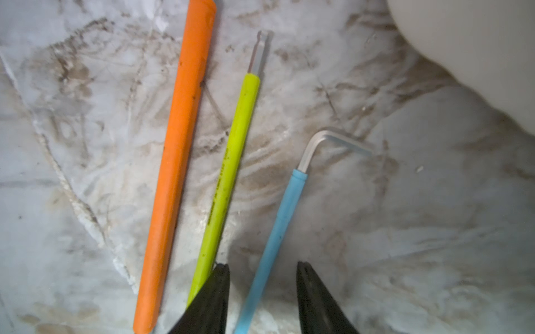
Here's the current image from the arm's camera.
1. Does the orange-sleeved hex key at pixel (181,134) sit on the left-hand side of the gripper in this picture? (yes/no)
Yes
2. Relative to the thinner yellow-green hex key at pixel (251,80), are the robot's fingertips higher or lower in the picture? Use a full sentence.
The robot's fingertips are lower in the picture.
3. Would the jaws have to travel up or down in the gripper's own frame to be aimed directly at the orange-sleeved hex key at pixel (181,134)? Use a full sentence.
In the end effector's frame, pointing straight at the orange-sleeved hex key at pixel (181,134) requires the gripper to move up.
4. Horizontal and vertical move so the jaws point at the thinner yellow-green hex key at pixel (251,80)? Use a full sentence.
The planar move that aligns the end effector with the thinner yellow-green hex key at pixel (251,80) is 0.6 cm left and 8.2 cm up.
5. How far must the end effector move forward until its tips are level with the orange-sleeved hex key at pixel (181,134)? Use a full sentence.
Depth-wise, along the approach, the orange-sleeved hex key at pixel (181,134) lies in front of the fingers by 2.2 cm.
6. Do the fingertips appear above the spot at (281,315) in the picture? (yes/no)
Yes.
